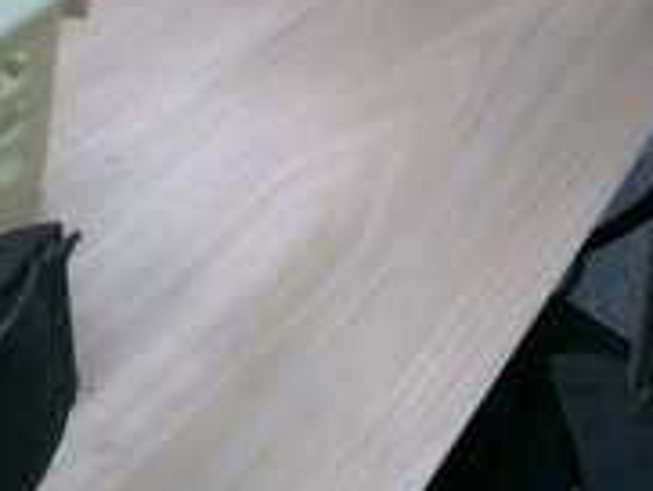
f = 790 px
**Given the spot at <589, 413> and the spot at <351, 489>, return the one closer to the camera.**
the spot at <351, 489>

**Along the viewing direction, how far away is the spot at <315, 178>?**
about 21.4 cm

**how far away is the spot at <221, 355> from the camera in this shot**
about 18.0 cm

